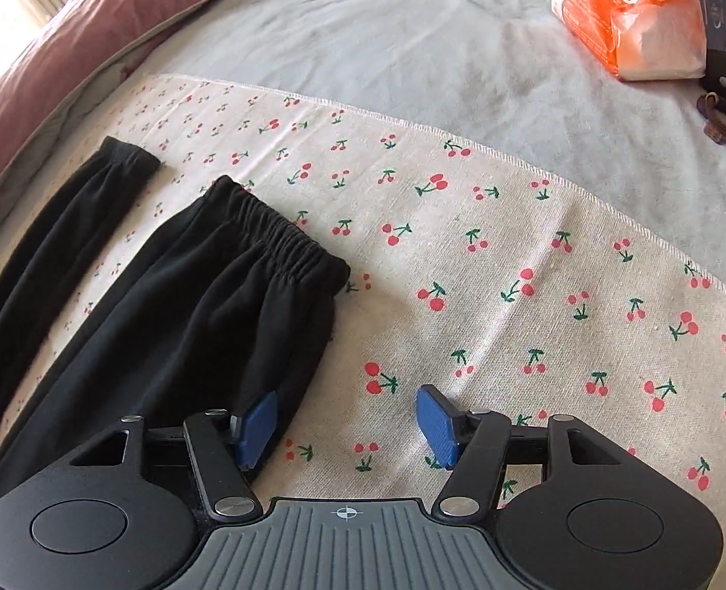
What depth would a depth sensor at the camera report for the pale grey sheet seen at <373, 35> (cm)? Just the number.
28.9

If I drew a straight line from the point at <404, 27> to the pale grey sheet seen at <373, 35>, how long would it be (cm)? Just the number.
2.9

Say the depth of the point at <111, 488>. Measure in cm. Just the number.
5.2

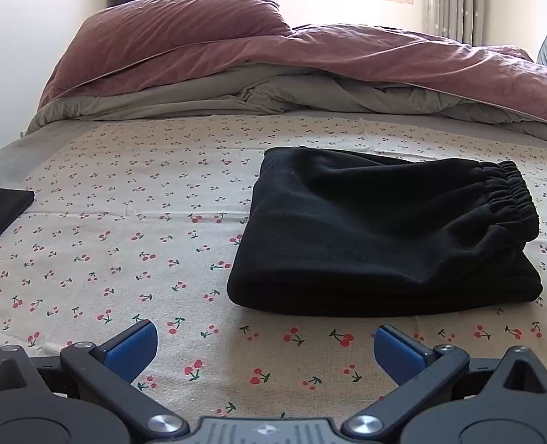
What depth would a depth sensor at the camera report for the cherry-print sheet seen at <130, 255> (cm)? Just the number.
30.9

If I drew a straight line from the mauve duvet seen at <322, 59> to the black pants seen at <381, 246>, how long would it be (cm)? Just the number.
53.4

Say the depth of the black pants seen at <381, 246>. Measure in cm. Just the number.
25.8

